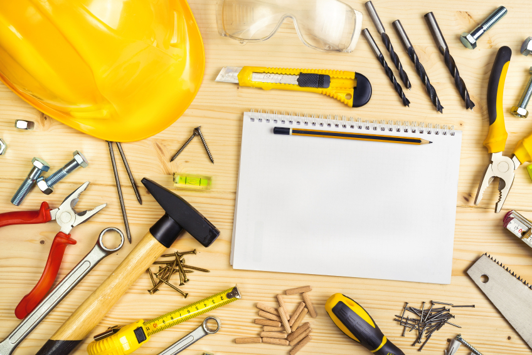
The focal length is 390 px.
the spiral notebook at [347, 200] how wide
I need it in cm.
21.1
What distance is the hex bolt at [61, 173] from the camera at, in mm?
374
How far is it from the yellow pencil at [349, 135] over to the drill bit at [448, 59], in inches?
4.8
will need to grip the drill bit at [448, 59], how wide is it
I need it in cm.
0.8
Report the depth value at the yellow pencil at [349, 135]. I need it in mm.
380
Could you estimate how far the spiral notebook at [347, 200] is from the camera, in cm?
38.3
